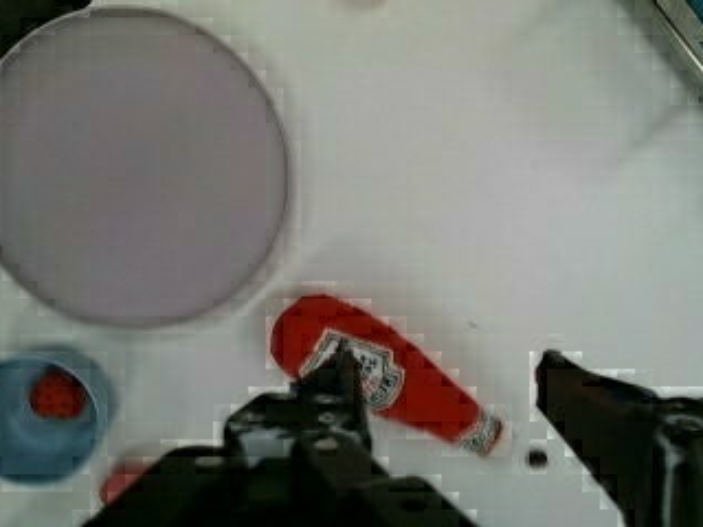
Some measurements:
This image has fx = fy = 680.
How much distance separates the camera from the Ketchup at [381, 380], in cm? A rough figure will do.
51

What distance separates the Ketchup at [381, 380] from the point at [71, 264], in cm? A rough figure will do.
25

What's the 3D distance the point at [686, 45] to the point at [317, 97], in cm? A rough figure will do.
30

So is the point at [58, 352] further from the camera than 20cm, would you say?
Yes.

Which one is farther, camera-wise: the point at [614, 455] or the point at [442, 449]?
point at [442, 449]

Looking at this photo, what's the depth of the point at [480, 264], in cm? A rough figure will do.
54

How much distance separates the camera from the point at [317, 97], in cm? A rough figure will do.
54

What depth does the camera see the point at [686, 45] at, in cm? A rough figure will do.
55

